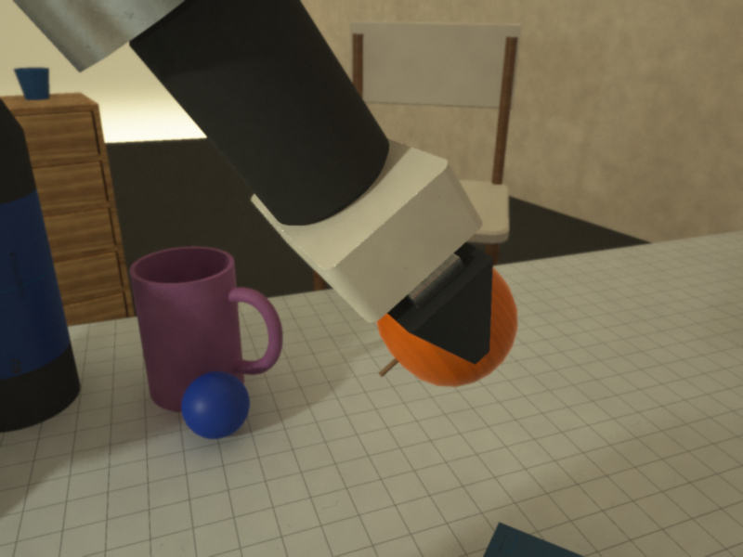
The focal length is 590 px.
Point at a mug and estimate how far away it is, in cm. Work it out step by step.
Pixel: (194, 320)
Edges: (140, 336), (276, 313)
Apparent size = sqrt((276 - 140)^2 + (336 - 313)^2) = 138 px
True size: about 9.3 cm
Depth = focal length * true size / apparent size = 590 * 9.3 / 138 = 39.8 cm
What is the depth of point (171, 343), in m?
0.384
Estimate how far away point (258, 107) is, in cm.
17.2
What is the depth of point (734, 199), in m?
2.178
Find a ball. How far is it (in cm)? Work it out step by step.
Pixel: (215, 405)
Edges: (181, 405), (249, 405)
Apparent size = 249 - 181 = 68 px
True size: about 4.1 cm
Depth = focal length * true size / apparent size = 590 * 4.1 / 68 = 35.6 cm
